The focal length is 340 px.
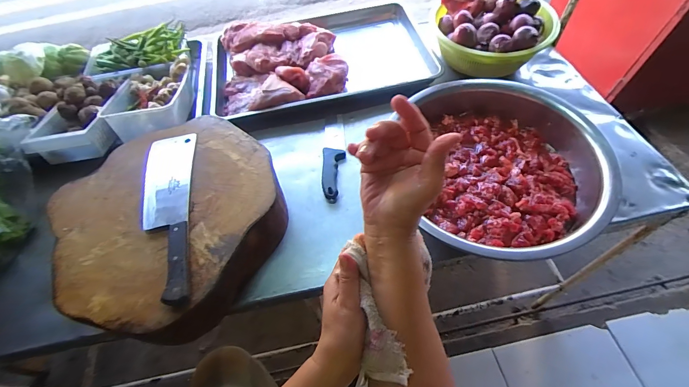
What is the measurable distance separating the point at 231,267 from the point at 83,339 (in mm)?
305

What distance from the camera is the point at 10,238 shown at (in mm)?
661

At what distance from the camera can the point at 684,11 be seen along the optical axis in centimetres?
110.2

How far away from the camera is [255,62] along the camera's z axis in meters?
0.850

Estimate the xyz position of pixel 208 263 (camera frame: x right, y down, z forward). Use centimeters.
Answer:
(-21.8, 11.2, 53.8)

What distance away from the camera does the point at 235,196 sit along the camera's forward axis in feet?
1.993

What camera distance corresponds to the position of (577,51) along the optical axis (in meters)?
1.555

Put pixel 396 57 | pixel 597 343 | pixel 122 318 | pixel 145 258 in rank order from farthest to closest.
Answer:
pixel 396 57, pixel 597 343, pixel 145 258, pixel 122 318

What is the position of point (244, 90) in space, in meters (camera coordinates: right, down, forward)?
(-0.253, -0.260, 0.850)

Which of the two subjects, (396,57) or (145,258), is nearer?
(145,258)

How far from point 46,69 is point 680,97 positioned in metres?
2.301

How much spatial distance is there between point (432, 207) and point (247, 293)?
1.187 feet

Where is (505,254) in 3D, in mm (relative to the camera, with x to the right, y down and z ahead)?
(239, 90, 498)

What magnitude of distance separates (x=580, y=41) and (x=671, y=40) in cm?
31.3

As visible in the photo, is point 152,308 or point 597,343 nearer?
point 152,308

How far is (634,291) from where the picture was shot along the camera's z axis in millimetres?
1211

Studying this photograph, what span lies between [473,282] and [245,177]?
41.09 inches

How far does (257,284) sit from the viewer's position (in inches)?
23.93

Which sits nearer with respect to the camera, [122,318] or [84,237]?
[122,318]

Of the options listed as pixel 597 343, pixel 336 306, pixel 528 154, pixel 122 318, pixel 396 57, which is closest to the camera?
pixel 336 306

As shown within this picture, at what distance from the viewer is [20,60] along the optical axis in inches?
29.86

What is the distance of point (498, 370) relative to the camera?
1.061 m

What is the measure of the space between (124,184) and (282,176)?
29.4 cm
